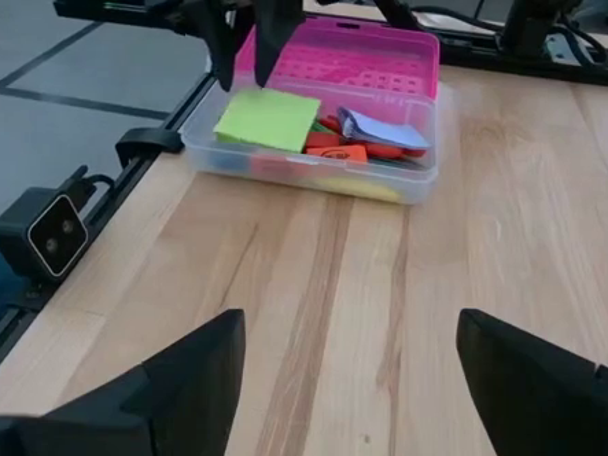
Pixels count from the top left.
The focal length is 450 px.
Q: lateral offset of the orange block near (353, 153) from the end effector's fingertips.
Best guess: 1.1 in right.
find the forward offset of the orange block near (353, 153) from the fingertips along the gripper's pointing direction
11.1 in.
